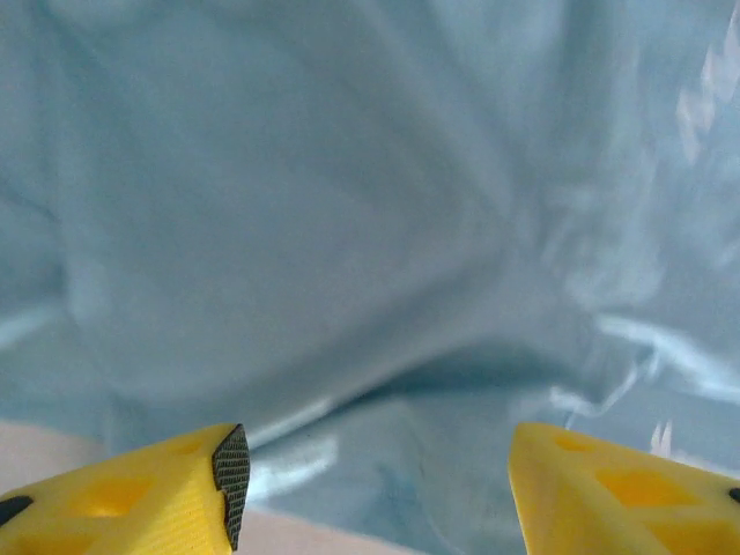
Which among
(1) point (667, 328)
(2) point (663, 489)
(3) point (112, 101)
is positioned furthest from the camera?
(1) point (667, 328)

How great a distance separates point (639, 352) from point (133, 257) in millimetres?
187

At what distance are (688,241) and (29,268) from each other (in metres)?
0.224

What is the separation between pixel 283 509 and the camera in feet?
0.592

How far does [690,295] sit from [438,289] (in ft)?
0.323

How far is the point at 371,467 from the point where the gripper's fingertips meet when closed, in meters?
0.094

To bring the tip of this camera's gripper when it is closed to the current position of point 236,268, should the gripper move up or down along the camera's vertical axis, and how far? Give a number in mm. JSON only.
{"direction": "up", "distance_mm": 37}

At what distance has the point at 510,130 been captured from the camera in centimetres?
14.4

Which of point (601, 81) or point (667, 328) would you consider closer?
point (601, 81)

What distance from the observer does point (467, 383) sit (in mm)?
171

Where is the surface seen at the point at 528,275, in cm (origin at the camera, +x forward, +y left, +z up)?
(16.0, -5.6, 0.0)

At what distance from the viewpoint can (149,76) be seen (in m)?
0.129

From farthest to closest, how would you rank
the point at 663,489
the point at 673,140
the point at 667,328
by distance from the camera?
the point at 667,328
the point at 673,140
the point at 663,489

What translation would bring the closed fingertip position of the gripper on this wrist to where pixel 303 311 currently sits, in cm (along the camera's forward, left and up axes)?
(6.2, 2.4, 2.3)

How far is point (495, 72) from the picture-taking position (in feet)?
0.454

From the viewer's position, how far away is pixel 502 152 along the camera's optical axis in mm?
146

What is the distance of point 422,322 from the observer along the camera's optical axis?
161 millimetres

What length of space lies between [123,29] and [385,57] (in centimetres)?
7.4

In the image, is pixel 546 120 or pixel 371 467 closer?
pixel 546 120

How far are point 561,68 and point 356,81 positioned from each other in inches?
2.52

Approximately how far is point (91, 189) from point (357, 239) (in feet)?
0.271

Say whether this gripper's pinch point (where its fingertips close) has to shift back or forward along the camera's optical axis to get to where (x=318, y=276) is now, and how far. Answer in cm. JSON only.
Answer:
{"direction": "forward", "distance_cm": 5.9}

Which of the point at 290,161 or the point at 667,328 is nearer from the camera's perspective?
the point at 290,161

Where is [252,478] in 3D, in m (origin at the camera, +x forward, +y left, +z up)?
(0.174, 0.045, -0.077)

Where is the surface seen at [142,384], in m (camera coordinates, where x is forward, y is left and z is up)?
(0.157, 0.079, -0.037)

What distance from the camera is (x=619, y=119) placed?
14.7 centimetres

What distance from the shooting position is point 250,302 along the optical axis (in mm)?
153
